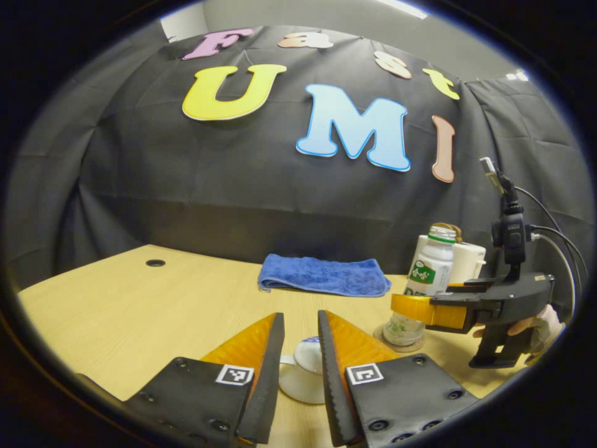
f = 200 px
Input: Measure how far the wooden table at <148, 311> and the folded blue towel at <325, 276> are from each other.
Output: Approximately 16.6 inches.
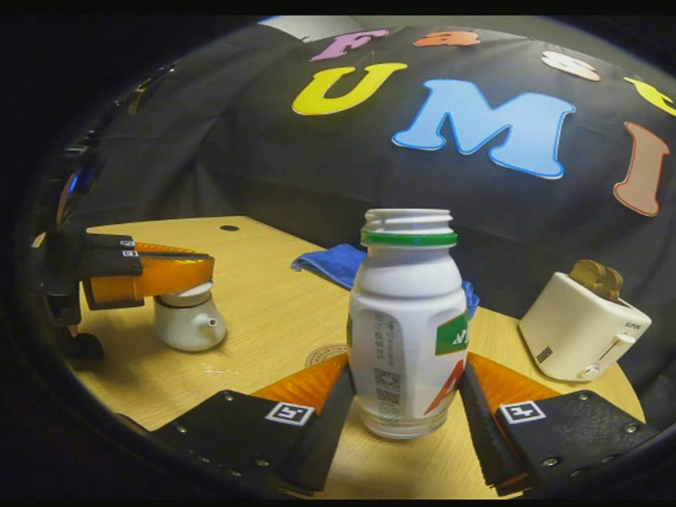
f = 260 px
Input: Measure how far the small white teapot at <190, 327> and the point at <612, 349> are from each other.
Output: Approximately 17.4 inches.
